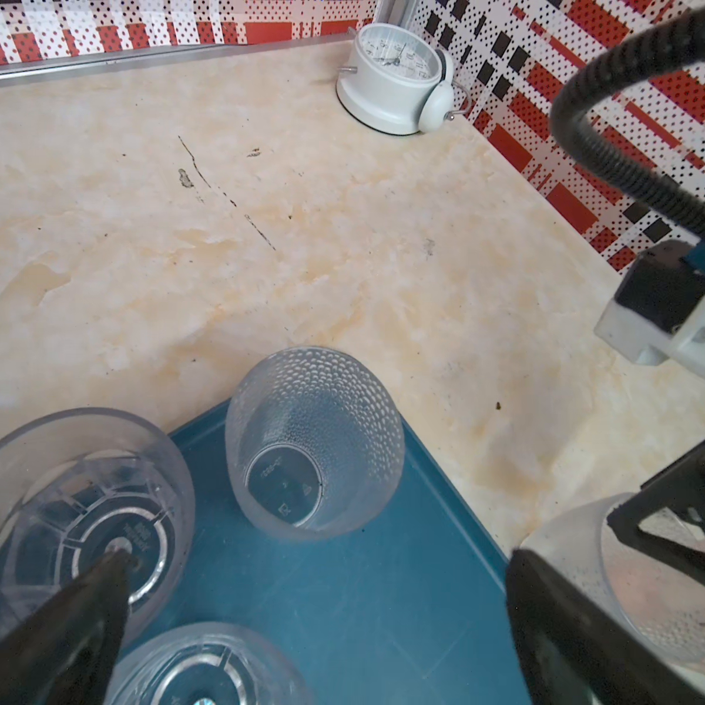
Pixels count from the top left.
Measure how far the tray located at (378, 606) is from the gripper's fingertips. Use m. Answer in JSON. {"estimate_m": 0.17}
